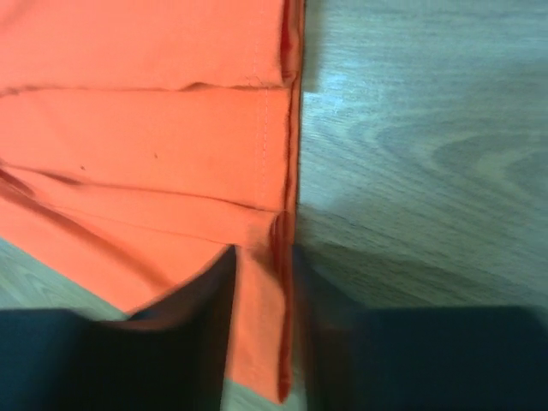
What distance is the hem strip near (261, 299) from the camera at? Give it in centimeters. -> 16.7 cm
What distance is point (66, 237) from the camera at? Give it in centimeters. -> 24.9 cm
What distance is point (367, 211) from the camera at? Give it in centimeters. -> 14.2 cm
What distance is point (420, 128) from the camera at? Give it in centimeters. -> 12.6 cm
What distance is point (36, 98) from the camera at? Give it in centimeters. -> 26.1 cm
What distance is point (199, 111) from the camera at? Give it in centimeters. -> 17.4 cm
